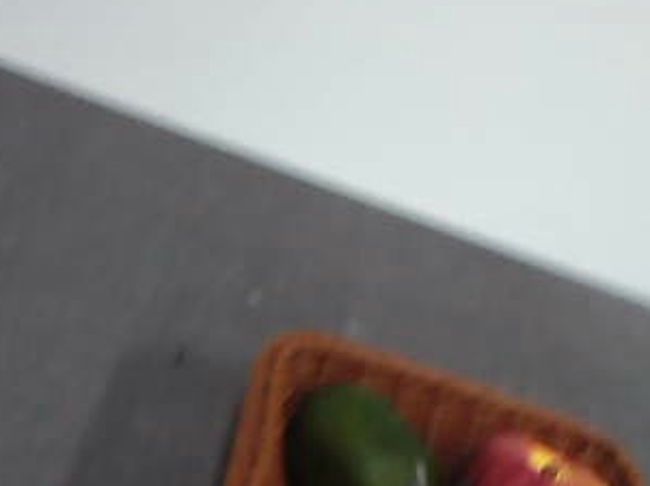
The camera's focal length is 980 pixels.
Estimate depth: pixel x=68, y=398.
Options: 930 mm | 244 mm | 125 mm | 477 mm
477 mm

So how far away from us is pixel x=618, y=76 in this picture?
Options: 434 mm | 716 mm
716 mm

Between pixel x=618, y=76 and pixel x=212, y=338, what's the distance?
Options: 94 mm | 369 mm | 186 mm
369 mm

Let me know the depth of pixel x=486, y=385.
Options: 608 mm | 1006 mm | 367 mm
608 mm

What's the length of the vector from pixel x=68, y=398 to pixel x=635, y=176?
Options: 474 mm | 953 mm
474 mm

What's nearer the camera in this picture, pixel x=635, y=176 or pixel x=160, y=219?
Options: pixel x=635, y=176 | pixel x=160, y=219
pixel x=160, y=219

